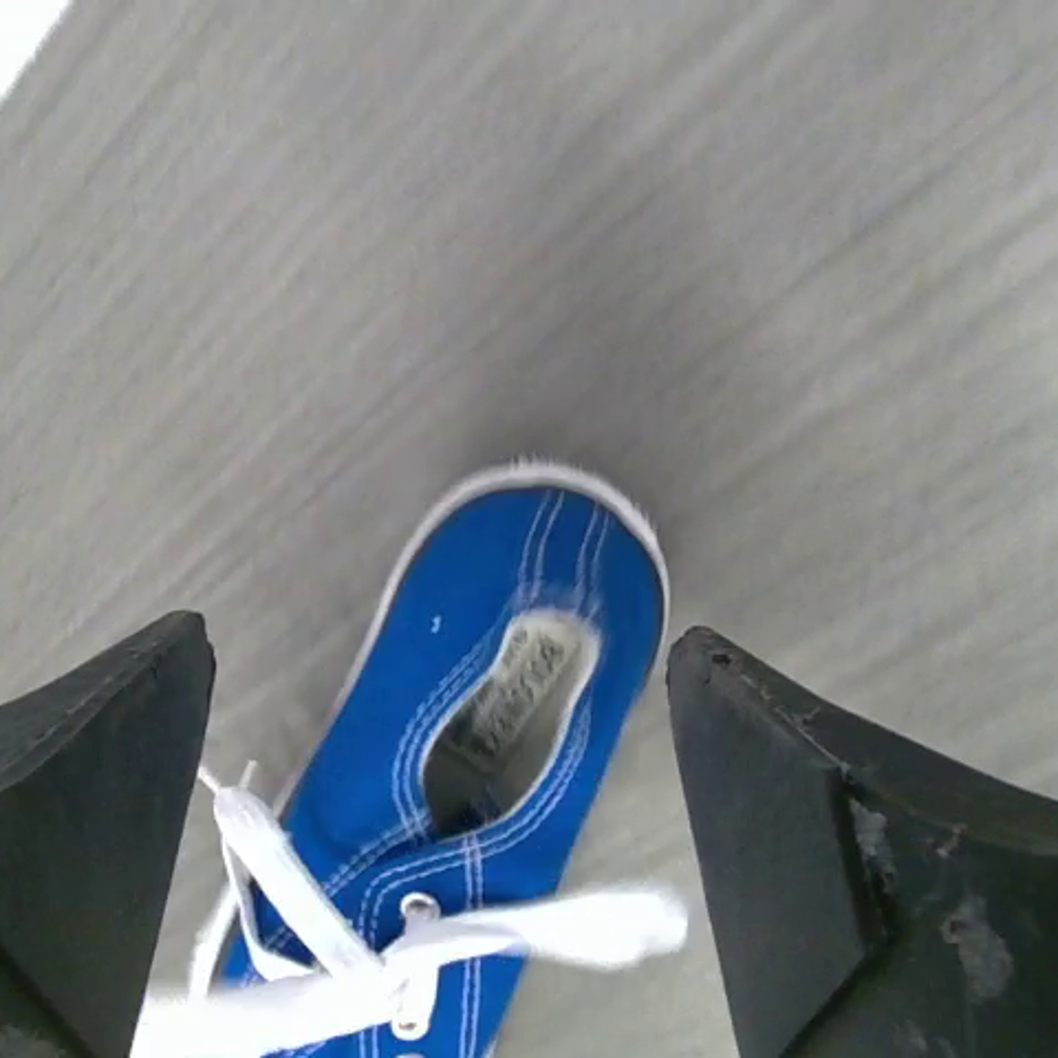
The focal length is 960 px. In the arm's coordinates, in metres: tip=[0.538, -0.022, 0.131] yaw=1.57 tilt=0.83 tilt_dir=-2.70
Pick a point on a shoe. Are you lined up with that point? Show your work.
Shoe: at (393, 880)
Spot straight below the gripper: (579, 563)
Offset right in the picture ≈ -0.036 m
Offset up in the picture ≈ -0.073 m
Picture right, in the arm's axes = (cos(yaw), sin(yaw)) = (cos(1.57), sin(1.57)) = (0.001, 1.000)
Picture up, in the arm's axes = (-sin(yaw), cos(yaw)) = (-1.000, 0.001)
Move = offset right × picture right + offset up × picture up = -0.036 × (0.001, 1.000) + (-0.073) × (-1.000, 0.001) = (0.073, -0.036) m
Target = tip + move = (0.538, -0.022) + (0.073, -0.036) = (0.611, -0.058) m
Distance to move = √(0.073² + (-0.036)²) = 0.081 m
Lined up (within 0.02 m)? 0.081 ≥ 0.02, so no
